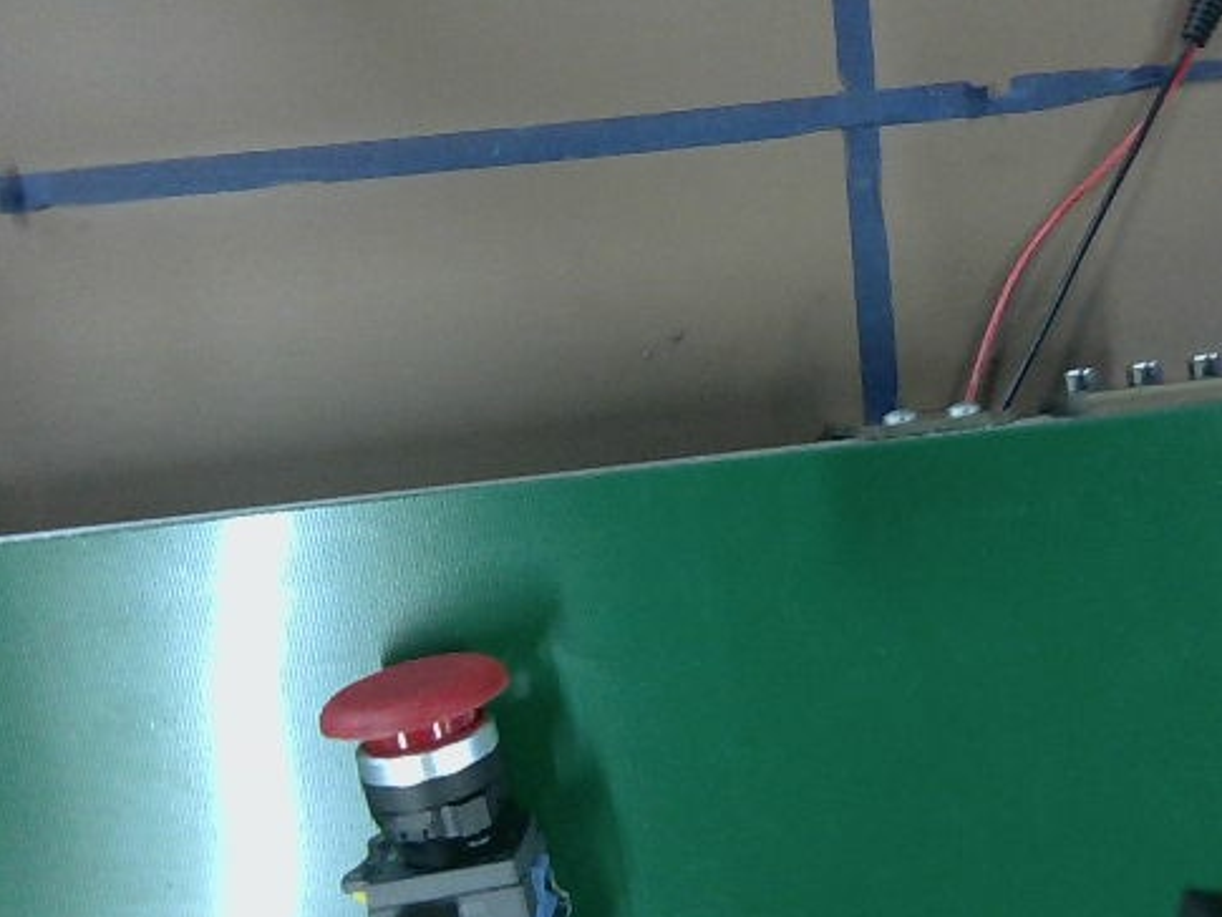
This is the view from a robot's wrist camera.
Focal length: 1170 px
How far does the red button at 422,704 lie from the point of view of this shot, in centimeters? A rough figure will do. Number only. 24
